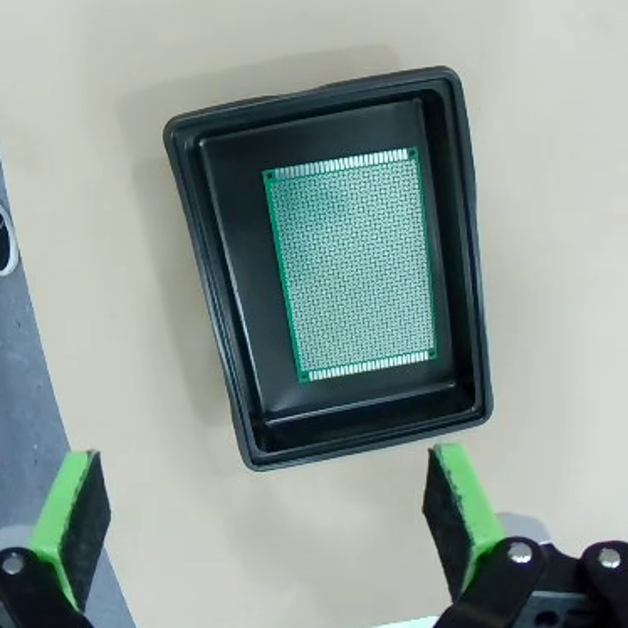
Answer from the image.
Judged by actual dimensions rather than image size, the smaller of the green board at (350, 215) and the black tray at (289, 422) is the green board.
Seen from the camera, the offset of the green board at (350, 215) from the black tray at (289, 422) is 29 mm right, 113 mm up and 31 mm back.
